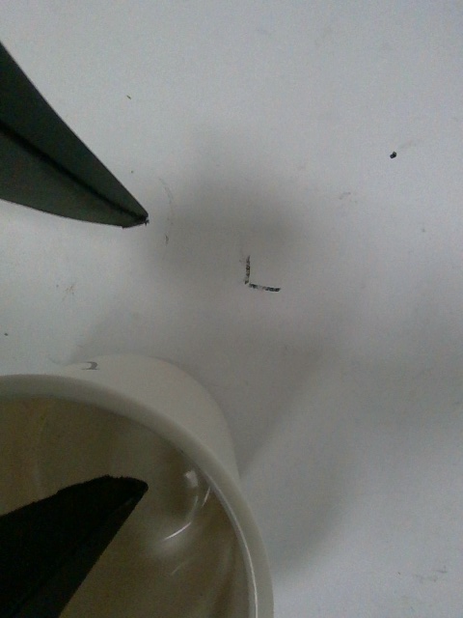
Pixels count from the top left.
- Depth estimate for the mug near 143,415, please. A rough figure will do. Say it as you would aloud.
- Nine centimetres.
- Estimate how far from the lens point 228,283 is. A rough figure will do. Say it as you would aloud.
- Sixteen centimetres.
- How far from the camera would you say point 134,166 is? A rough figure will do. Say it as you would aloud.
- Fifteen centimetres.
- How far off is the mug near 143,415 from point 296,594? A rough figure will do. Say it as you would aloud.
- Thirteen centimetres.
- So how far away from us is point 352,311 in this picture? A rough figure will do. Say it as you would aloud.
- Sixteen centimetres.
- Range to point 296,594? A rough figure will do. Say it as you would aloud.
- Sixteen centimetres.
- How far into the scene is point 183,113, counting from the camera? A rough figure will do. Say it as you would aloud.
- Fifteen centimetres.
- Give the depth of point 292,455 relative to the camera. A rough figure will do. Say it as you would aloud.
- Sixteen centimetres.
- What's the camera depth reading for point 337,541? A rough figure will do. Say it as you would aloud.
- Sixteen centimetres.
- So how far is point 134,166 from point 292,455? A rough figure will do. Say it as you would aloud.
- Thirteen centimetres.
